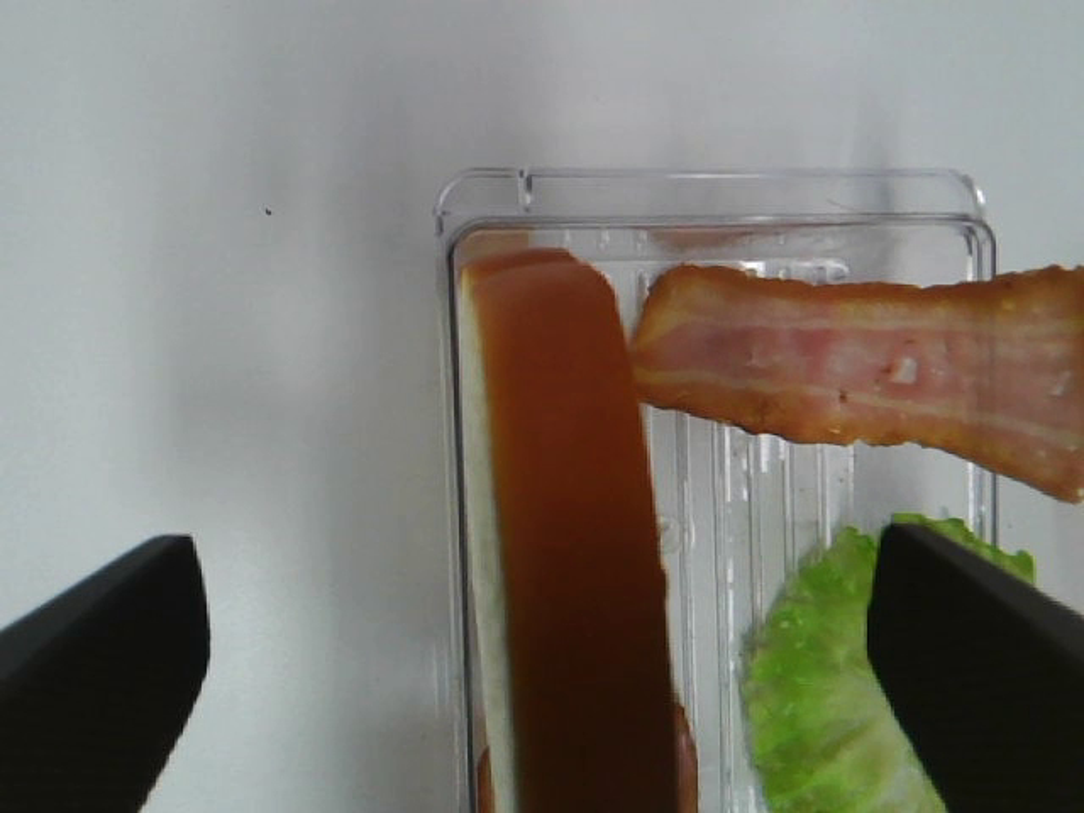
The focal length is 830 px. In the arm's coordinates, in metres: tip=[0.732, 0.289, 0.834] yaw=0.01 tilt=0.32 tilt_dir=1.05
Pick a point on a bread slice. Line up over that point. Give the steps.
Bread slice: pixel (563, 532)
Going straight down, the gripper lands at: (537, 588)
Gap right in the image: about -0.003 m
Gap up in the image: about 0.016 m
Image right, in the arm's axes = (cos(yaw), sin(yaw)) = (cos(0.01), sin(0.01)) = (1.000, 0.010)
Image up, in the arm's axes = (-sin(yaw), cos(yaw)) = (-0.010, 1.000)
Move = gap right * image right + gap up * image up = -0.003 * (1.000, 0.010) + 0.016 * (-0.010, 1.000) = (-0.003, 0.016) m
Goal = tip + move = (0.732, 0.289) + (-0.003, 0.016) = (0.729, 0.305) m
Length of the move = sqrt((-0.003)^2 + 0.016^2) = 0.016 m
Lined up already (within 0.02 m)? 0.016 < 0.02, so yes
